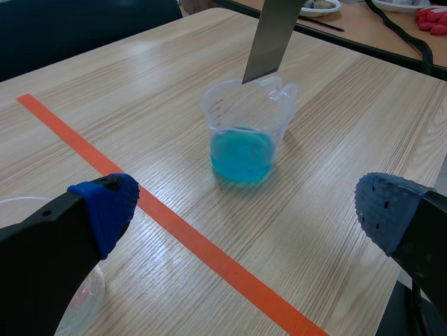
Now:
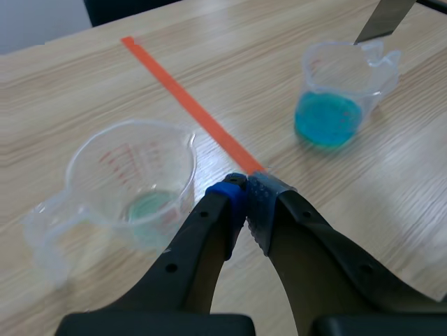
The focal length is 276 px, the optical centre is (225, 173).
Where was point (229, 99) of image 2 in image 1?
[142, 148]
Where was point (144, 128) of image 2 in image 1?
[20, 205]
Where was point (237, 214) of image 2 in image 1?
on the gripper
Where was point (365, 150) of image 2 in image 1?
[285, 181]
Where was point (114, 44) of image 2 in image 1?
[10, 104]
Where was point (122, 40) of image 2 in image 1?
[19, 99]
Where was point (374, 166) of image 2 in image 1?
[295, 196]
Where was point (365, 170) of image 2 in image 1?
[287, 201]
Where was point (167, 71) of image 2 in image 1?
[73, 127]
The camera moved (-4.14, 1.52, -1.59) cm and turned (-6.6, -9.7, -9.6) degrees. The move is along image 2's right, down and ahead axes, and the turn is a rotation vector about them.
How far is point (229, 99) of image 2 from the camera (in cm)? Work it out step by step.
In image 1: (142, 148)
Lens distortion: small
With the camera's turn undone = (142, 148) rotated by (6.6, 9.7, 9.6) degrees = (197, 107)
Disparity in x = 197 - 229 = -32 px
Pixels from centre = 197 - 225 = -28 px
Depth = (focal length * move right - pixels from centre * move ahead) / disparity = (276 * (-4.14) - (-28) * (-1.59)) / (-32) = (-1142.64 - 44.52) / (-32) = -1187.16 / (-32) = 37.1 cm
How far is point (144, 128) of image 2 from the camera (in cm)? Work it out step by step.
In image 1: (20, 205)
Lens distortion: small
With the camera's turn undone = (20, 205) rotated by (6.6, 9.7, 9.6) degrees = (85, 144)
Disparity in x = 85 - 144 = -59 px
Pixels from centre = 85 - 225 = -140 px
Depth = (focal length * move right - pixels from centre * move ahead) / disparity = (276 * (-4.14) - (-140) * (-1.59)) / (-59) = (-1142.64 - 222.6) / (-59) = -1365.24 / (-59) = 23.1 cm
